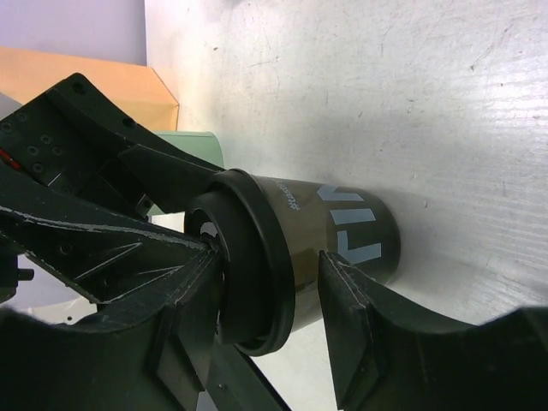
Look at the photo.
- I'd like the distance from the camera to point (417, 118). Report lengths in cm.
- Its depth is about 17.9 centimetres.
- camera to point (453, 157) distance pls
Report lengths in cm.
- Its depth is about 16.3 centimetres.
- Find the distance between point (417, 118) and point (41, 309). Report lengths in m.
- Estimated: 0.528 metres.
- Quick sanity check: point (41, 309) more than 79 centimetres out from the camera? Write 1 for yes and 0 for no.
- 0
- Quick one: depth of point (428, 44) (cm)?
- Close to 17.1 centimetres.
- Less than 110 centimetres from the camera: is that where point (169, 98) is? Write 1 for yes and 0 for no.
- 1
